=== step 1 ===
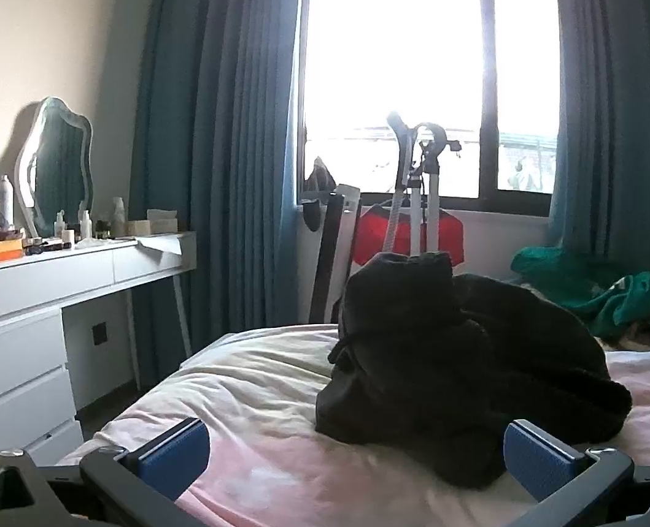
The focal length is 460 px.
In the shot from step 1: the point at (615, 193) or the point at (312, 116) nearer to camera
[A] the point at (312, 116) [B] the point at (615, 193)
B
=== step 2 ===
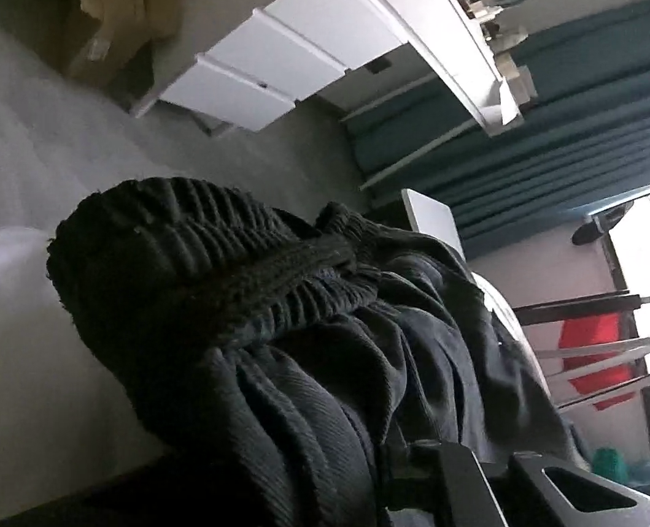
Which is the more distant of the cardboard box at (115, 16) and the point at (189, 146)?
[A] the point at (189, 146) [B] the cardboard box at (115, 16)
A
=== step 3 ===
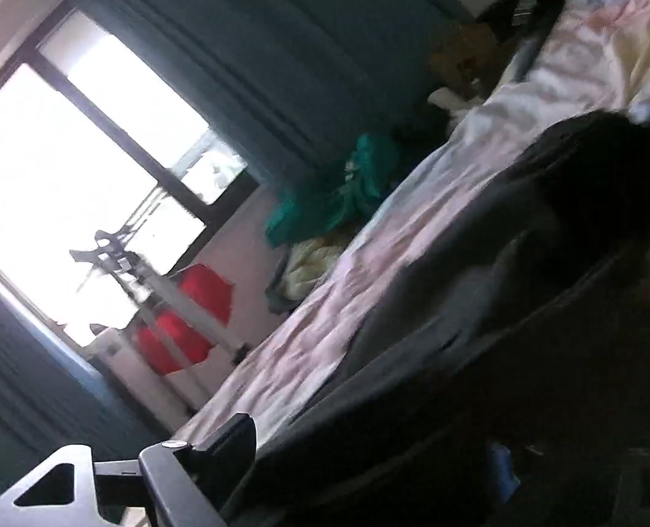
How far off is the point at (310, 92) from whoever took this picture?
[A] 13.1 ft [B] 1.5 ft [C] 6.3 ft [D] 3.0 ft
C
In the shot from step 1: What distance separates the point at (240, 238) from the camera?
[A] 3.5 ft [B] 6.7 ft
B
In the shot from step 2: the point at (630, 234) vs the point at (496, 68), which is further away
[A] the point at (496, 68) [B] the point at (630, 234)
B
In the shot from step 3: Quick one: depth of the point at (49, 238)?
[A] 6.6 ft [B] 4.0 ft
A
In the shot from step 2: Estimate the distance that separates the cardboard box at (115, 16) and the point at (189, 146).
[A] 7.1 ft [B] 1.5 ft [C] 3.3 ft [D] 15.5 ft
B
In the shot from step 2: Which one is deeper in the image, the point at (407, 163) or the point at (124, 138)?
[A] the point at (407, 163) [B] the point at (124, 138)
A
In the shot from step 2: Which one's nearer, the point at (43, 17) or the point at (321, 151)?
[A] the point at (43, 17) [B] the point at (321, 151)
A
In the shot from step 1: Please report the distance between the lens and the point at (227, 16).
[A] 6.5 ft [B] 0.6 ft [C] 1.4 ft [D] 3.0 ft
A
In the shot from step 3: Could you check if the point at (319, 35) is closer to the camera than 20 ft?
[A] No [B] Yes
B
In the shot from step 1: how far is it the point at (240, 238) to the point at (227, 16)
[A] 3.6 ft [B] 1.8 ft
A
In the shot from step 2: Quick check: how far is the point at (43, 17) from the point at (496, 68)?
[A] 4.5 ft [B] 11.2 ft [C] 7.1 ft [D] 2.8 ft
A
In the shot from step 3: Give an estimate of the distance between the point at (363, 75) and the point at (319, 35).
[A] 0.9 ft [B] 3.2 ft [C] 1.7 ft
A
